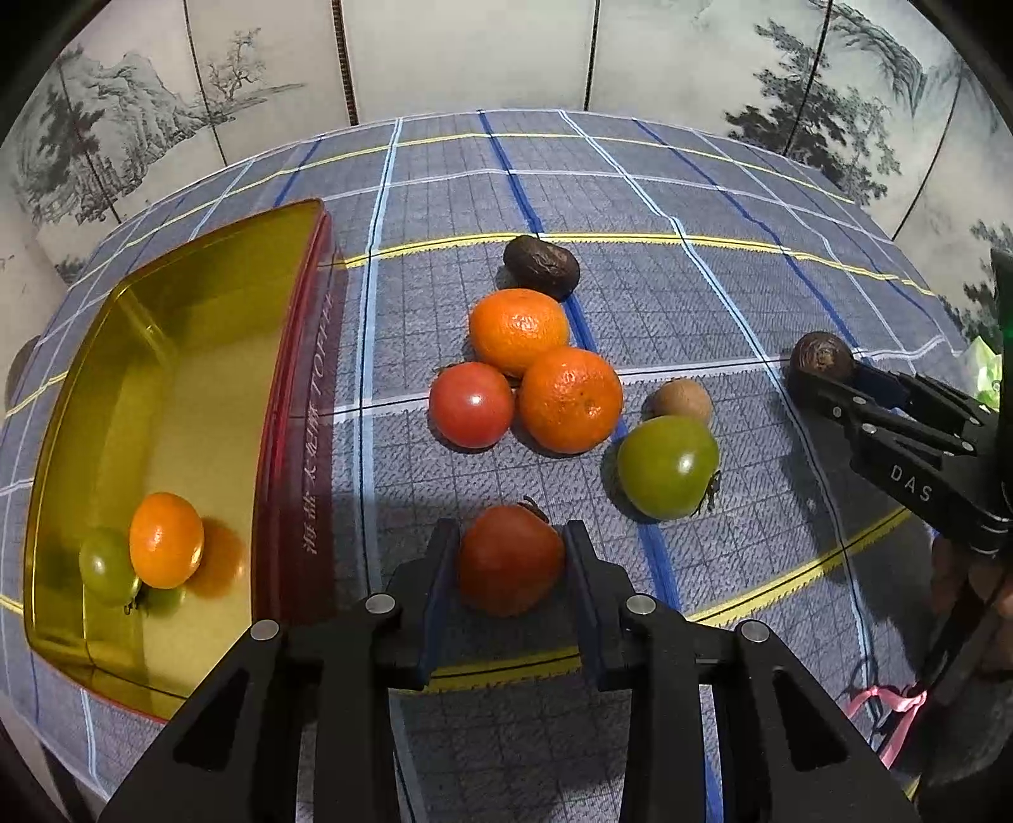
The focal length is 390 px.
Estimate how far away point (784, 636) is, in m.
0.111
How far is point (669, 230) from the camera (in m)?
0.234
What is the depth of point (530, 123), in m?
0.347
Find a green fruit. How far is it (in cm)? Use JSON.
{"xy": [670, 455], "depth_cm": 11.6}
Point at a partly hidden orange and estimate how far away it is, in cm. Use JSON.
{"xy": [515, 324], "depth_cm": 14.1}
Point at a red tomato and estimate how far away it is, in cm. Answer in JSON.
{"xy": [469, 395], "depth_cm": 13.1}
